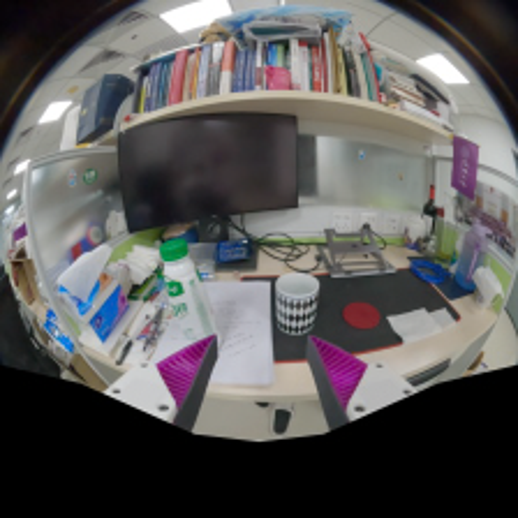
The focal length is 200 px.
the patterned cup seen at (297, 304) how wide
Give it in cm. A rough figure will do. 7 cm
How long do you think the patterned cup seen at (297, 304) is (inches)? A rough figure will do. 5 in
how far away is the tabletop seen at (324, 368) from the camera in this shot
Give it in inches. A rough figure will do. 4 in
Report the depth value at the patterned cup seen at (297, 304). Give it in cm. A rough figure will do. 33 cm
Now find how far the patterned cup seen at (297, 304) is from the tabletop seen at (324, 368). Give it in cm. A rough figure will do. 24 cm
